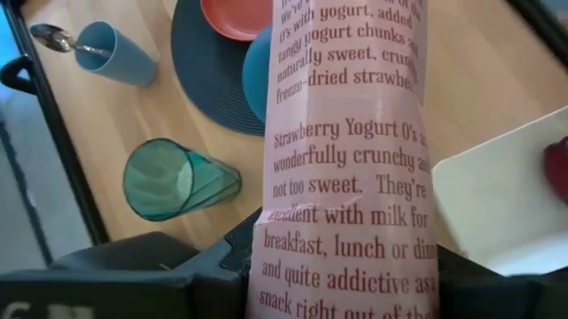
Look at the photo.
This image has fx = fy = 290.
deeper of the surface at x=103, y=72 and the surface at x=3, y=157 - The surface at x=3, y=157.
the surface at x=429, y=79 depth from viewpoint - 397 millimetres.
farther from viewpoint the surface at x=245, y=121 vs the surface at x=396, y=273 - The surface at x=245, y=121.
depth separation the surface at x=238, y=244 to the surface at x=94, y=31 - 360 millimetres.
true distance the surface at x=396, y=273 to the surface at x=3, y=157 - 2446 millimetres.
